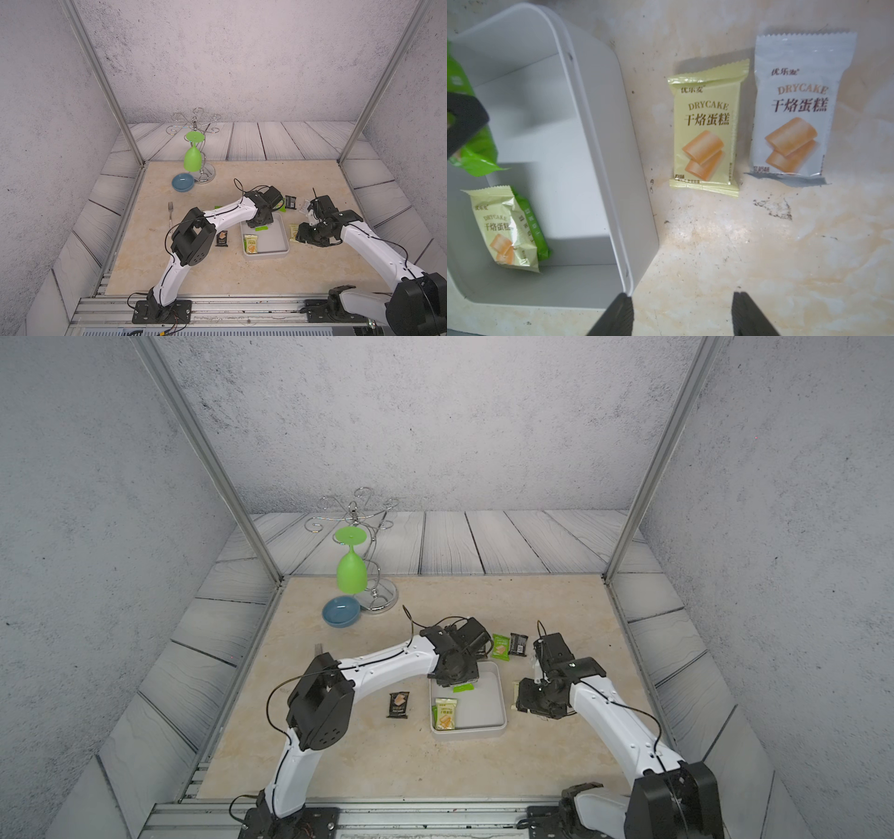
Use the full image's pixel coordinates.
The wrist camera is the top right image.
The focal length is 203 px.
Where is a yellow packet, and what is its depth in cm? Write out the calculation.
Pixel: (501, 229)
Edges: (488, 187), (523, 269)
Apparent size = √((523 − 488)² + (269 − 187)²) = 89 px
Real size ≈ 7.9 cm
Distance from the camera = focal length × real size ÷ apparent size = 203 × 7.9 ÷ 89 = 18.0 cm
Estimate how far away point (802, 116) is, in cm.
12.4
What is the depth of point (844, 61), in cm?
11.7
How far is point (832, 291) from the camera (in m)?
0.160
